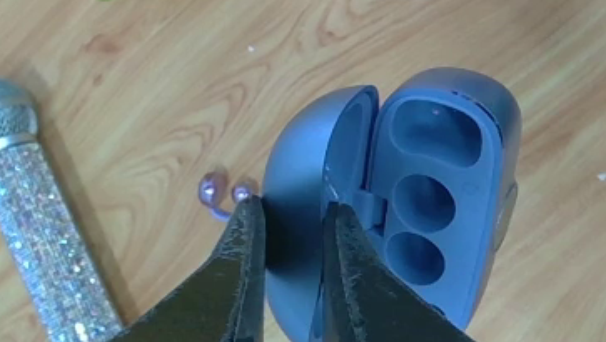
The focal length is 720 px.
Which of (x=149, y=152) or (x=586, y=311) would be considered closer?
(x=586, y=311)

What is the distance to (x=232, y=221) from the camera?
132 mm

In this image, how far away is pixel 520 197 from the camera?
329 mm

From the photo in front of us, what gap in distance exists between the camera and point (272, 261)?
5.46 inches

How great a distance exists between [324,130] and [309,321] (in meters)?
0.037

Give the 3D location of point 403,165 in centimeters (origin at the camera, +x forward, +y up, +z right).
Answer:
(14.6, 0.1, 2.0)

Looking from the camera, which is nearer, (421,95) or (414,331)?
(414,331)

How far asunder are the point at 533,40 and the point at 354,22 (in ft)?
0.285

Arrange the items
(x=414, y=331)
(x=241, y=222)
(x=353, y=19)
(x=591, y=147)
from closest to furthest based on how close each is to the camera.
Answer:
(x=414, y=331), (x=241, y=222), (x=591, y=147), (x=353, y=19)

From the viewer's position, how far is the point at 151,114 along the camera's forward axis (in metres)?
0.410

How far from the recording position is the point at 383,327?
0.086 meters

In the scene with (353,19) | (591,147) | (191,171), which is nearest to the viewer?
(591,147)

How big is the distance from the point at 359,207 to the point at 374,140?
0.047ft

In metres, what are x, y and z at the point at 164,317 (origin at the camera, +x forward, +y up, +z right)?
(0.088, -0.018, -0.017)

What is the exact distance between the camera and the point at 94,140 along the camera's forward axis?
1.402 feet

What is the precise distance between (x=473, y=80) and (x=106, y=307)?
308mm

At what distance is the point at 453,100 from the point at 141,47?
30.4 cm

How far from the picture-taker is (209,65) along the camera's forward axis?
0.392 m

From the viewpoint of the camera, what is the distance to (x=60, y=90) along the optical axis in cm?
43.6

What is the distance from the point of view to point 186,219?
403 millimetres

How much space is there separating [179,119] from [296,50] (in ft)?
0.261

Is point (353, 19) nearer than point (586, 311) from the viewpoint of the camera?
No

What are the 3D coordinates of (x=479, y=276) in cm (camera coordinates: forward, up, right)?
(15.1, -2.2, 3.7)
